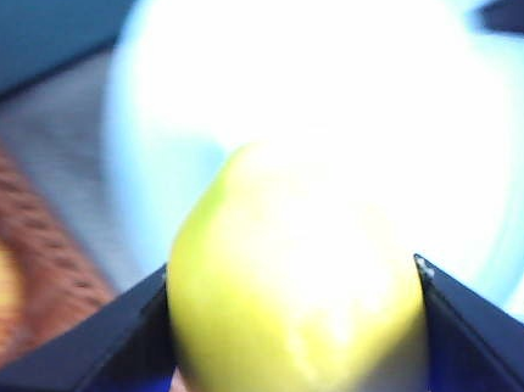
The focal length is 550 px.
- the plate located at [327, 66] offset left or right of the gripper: 12 millimetres to the right.
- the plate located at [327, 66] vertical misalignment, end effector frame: 29 millimetres up.
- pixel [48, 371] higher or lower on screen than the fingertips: Lower.
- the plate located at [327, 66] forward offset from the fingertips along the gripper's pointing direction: 114 millimetres.
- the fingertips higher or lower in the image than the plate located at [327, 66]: Lower.
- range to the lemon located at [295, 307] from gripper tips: 42 millimetres.
